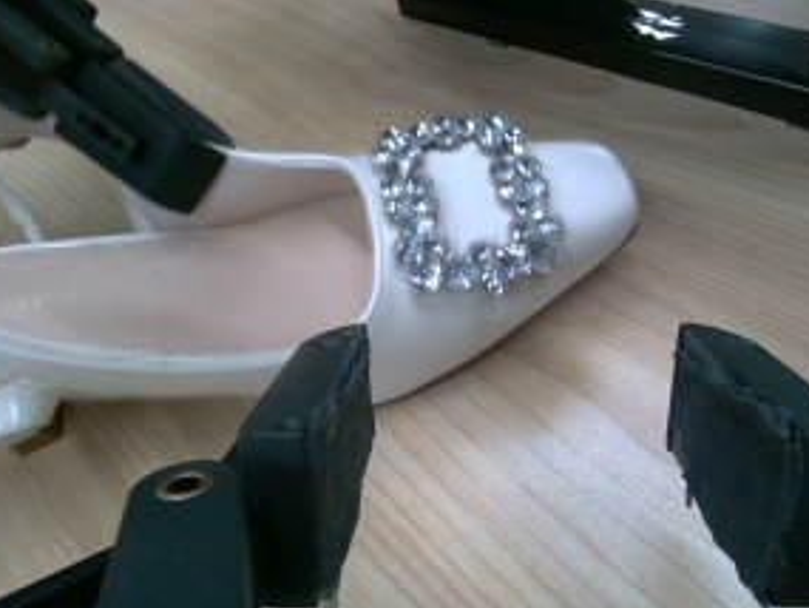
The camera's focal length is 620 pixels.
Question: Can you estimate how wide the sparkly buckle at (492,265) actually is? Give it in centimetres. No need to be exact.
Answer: Approximately 4 cm

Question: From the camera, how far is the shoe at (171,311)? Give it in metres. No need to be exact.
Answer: Approximately 0.18 m

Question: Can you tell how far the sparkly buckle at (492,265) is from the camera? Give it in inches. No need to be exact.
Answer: Approximately 6 in

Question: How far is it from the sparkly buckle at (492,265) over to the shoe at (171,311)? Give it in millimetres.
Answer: Approximately 96 mm

